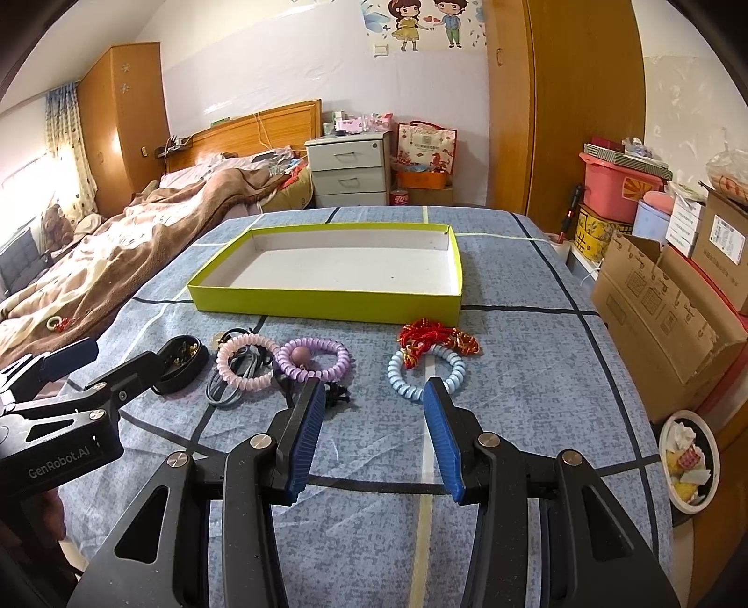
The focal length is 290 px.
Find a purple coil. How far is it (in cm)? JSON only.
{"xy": [320, 345], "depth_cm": 22.2}
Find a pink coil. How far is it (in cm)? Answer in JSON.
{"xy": [242, 340], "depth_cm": 21.2}
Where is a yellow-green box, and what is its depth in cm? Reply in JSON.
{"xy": [375, 273], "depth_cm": 30.5}
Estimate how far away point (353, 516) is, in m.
0.12
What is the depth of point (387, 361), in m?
0.21
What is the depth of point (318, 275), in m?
0.31
